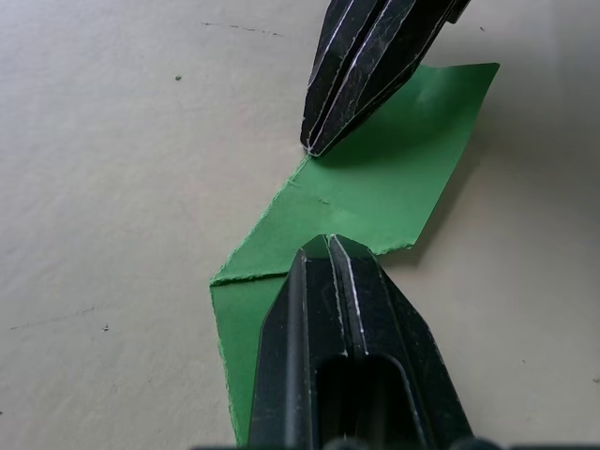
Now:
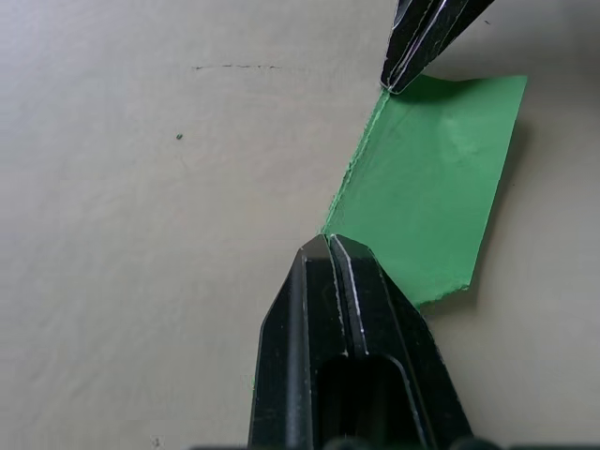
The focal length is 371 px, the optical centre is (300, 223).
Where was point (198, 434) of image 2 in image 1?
[145, 328]
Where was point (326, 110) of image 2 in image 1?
hidden
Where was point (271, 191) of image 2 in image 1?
[254, 137]
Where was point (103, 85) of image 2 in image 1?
[117, 25]
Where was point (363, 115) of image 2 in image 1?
hidden
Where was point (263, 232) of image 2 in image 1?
[240, 169]
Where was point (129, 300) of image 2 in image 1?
[106, 207]
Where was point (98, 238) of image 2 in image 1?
[88, 151]
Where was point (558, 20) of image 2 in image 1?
[548, 35]
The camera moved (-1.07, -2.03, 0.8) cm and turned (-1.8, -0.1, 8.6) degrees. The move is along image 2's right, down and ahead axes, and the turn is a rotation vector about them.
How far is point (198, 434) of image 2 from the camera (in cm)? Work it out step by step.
In image 1: (145, 328)
Lens distortion: small
Corrected for the turn = (145, 328) rotated by (1.8, 0.1, -8.6) degrees = (164, 337)
Parallax in y = 337 - 434 = -97 px
Pixels from centre = 337 - 223 = 114 px
Depth = (focal length * move down - pixels from centre * move ahead) / parallax = (371 * (-2.03) - 114 * 0.8) / (-97) = (-753.13 - 91.2) / (-97) = -844.33 / (-97) = 8.7 cm
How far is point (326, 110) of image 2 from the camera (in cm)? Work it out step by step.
In image 1: hidden, so can't triangulate
Estimated depth ≈ 13.0 cm
